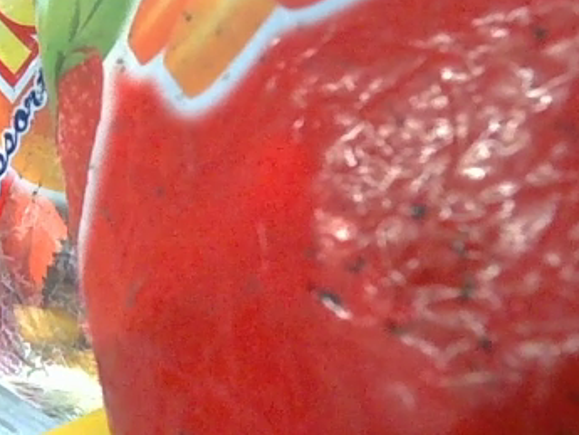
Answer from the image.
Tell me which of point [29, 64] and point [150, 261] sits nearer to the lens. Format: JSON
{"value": "point [150, 261]"}
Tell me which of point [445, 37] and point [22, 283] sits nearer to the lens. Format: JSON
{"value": "point [445, 37]"}
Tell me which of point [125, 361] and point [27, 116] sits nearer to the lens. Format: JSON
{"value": "point [125, 361]"}
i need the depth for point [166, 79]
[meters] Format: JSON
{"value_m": 0.062}
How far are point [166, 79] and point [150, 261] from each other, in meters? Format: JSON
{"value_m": 0.017}
